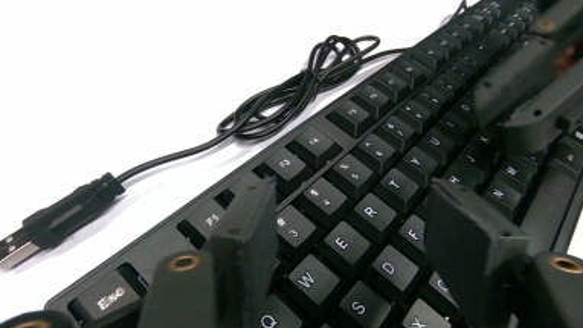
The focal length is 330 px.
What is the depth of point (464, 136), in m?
0.168
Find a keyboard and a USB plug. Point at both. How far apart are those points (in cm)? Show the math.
Keyboard: at (362, 310), depth ~ 10.8 cm
USB plug: at (51, 225), depth ~ 12.0 cm
Offset in the image plane ~ 11.6 cm
Depth offset = 12.0 - 10.8 = 1.2 cm
Distance = sqrt(offset in the image plane**2 + depth offset**2) = sqrt(11.6**2 + 1.2**2) = 11.7 cm
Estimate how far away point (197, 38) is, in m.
0.216
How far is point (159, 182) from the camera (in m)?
0.147
